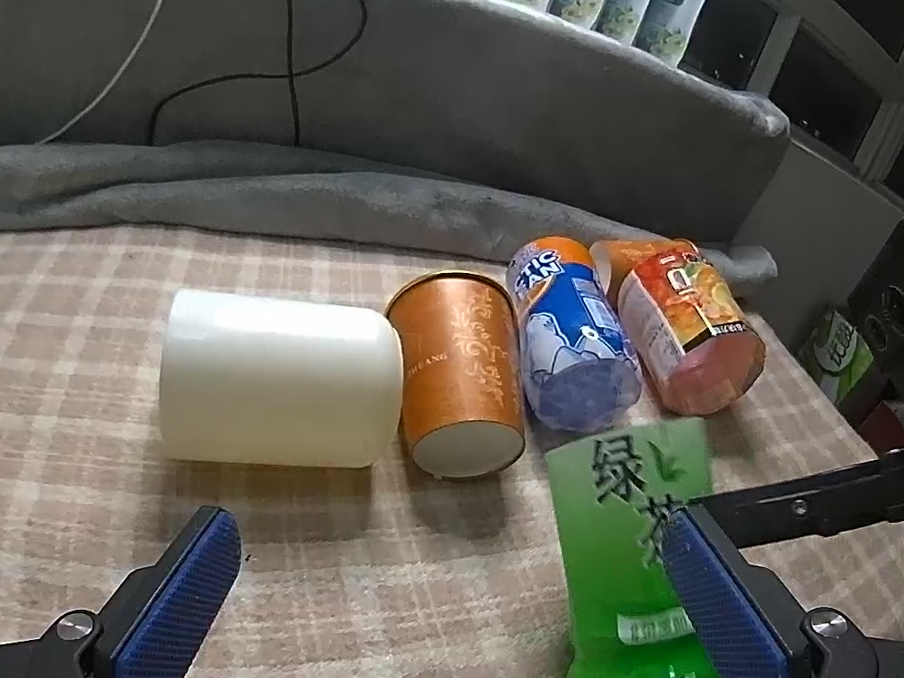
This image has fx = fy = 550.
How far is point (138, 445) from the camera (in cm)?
21.8
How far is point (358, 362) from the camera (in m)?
0.211
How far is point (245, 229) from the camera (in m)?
0.365
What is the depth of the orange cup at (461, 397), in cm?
27.0
